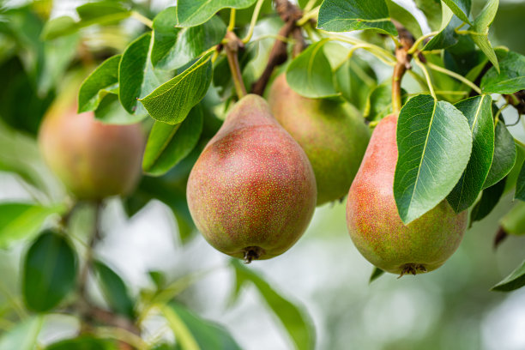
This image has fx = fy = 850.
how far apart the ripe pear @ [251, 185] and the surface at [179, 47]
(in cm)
9.7 cm
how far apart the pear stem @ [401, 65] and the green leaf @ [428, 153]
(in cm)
9.6 cm
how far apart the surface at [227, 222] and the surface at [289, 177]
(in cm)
4.3 cm
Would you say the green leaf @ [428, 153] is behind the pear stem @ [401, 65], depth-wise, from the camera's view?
No
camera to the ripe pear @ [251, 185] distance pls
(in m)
0.473 m
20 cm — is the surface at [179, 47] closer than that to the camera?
No
